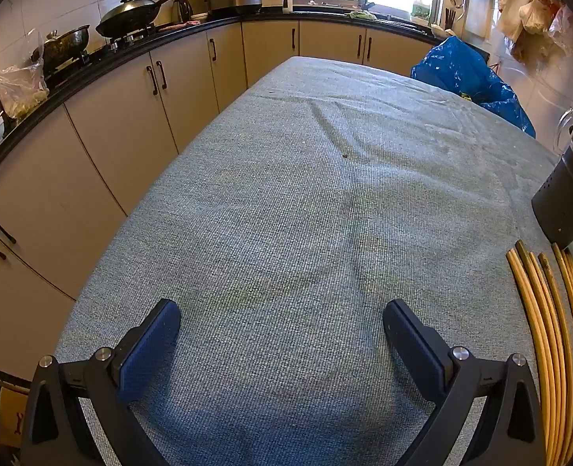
Q: Check which of the surface at 482,150 and the surface at 423,165 is farther from the camera.
A: The surface at 482,150.
Q: distance camera the surface at 273,50
No need to be exact.
A: ~1126 mm.
Q: Distance from camera: which is greater, the surface at 214,93 or the surface at 256,407?
A: The surface at 214,93.
